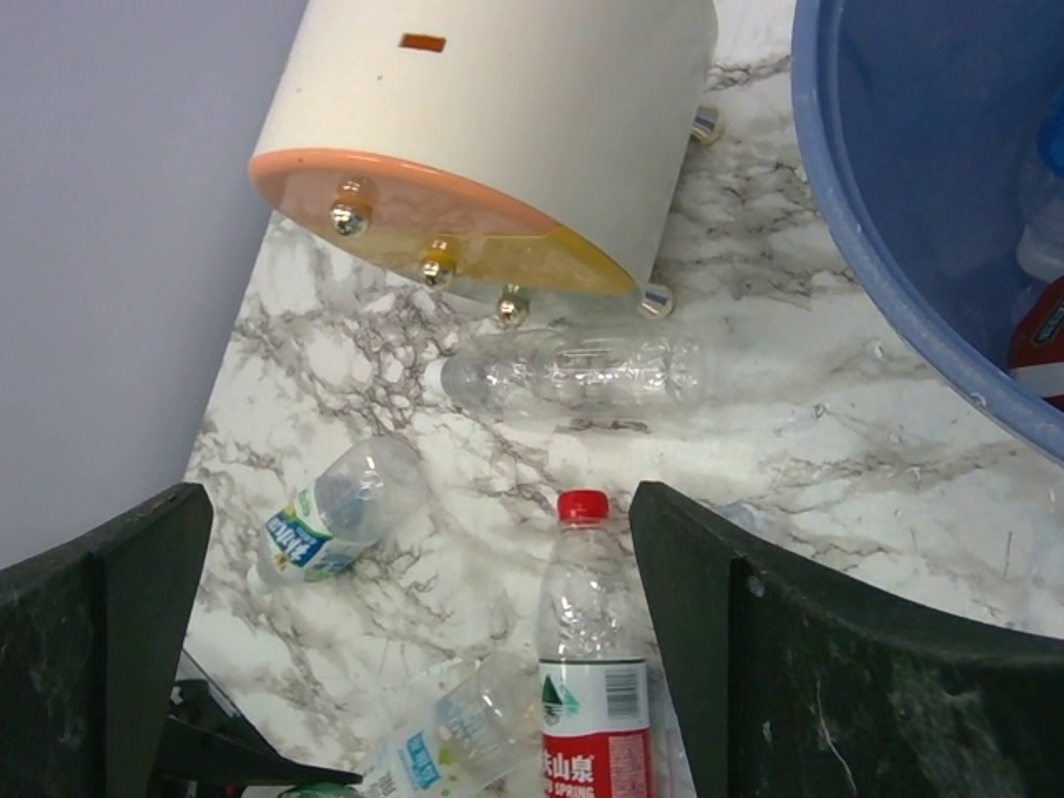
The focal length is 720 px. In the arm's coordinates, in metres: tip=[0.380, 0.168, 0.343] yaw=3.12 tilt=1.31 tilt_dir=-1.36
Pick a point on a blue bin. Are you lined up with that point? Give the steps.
Blue bin: pixel (926, 75)
Going straight down, the gripper lands at: (835, 591)
Gap right in the picture ≈ 0.101 m
Gap up in the picture ≈ 0.123 m
Picture right, in the arm's axes = (cos(yaw), sin(yaw)) = (cos(3.12), sin(3.12)) = (-1.000, 0.022)
Picture up, in the arm's axes = (-sin(yaw), cos(yaw)) = (-0.022, -1.000)
Move = gap right × picture right + gap up × picture up = 0.101 × (-1.000, 0.022) + 0.123 × (-0.022, -1.000) = (-0.104, -0.121) m
New position = tip + move = (0.380, 0.168) + (-0.104, -0.121) = (0.276, 0.047) m
Distance to move = √((-0.104)² + (-0.121)²) = 0.160 m
Lined up (within 0.02 m)? 0.160 ≥ 0.02, so no
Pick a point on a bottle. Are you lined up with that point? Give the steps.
Bottle: pixel (363, 497)
Going straight down, the gripper lands at: (835, 591)
Gap right in the picture ≈ -0.310 m
Gap up in the picture ≈ 0.089 m
Picture right, in the arm's axes = (cos(yaw), sin(yaw)) = (cos(3.12), sin(3.12)) = (-1.000, 0.022)
Picture up, in the arm's axes = (-sin(yaw), cos(yaw)) = (-0.022, -1.000)
Move = gap right × picture right + gap up × picture up = -0.310 × (-1.000, 0.022) + 0.089 × (-0.022, -1.000) = (0.308, -0.096) m
New position = tip + move = (0.380, 0.168) + (0.308, -0.096) = (0.688, 0.072) m
Distance to move = √(0.308² + (-0.096)²) = 0.323 m
Lined up (within 0.02 m)? 0.323 ≥ 0.02, so no
